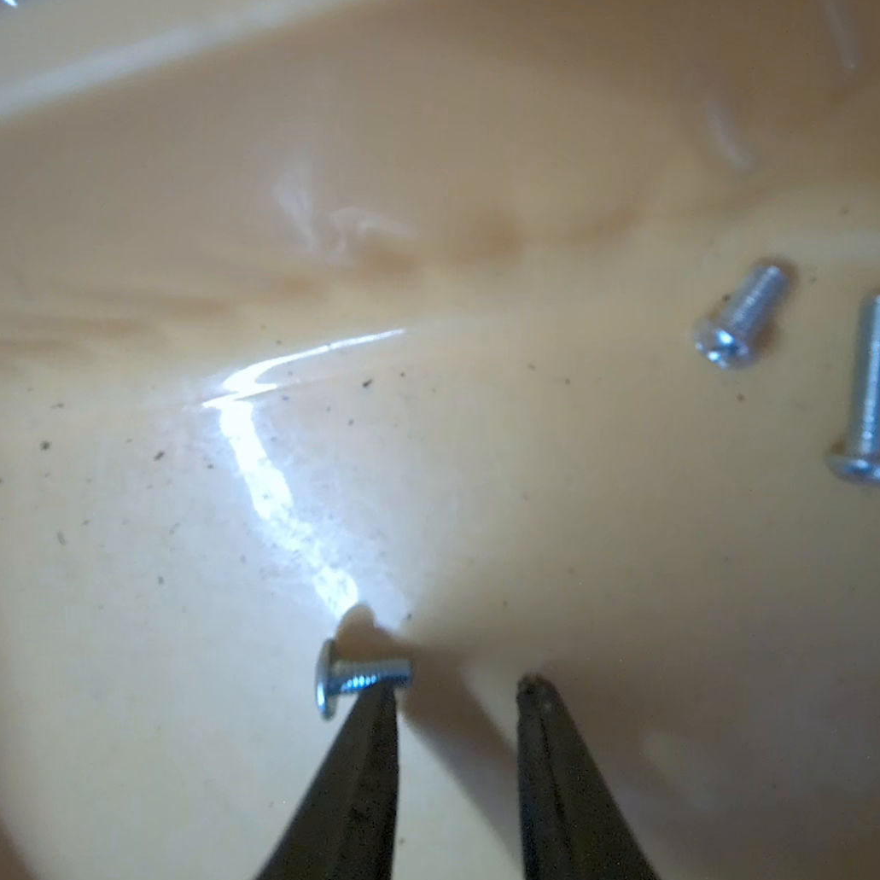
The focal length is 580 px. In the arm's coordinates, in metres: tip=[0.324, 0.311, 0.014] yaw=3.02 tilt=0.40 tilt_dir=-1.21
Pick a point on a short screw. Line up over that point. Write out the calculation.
Short screw: at (724, 335)
Going straight down, the gripper lands at: (455, 709)
Gap right in the image ≈ 0.039 m
Gap up in the image ≈ 0.060 m
Image right, in the arm's axes = (cos(yaw), sin(yaw)) = (cos(3.02), sin(3.02)) = (-0.993, 0.121)
Image up, in the arm's axes = (-sin(yaw), cos(yaw)) = (-0.121, -0.993)
Move = gap right · image right + gap up · image up = 0.039 · (-0.993, 0.121) + 0.060 · (-0.121, -0.993) = (-0.046, -0.055) m
Goal = tip + move = (0.324, 0.311) + (-0.046, -0.055) = (0.278, 0.256) m
Distance to move = √((-0.046)² + (-0.055)²) = 0.072 m
Already lined up (within 0.02 m)? 0.072 ≥ 0.02, so no
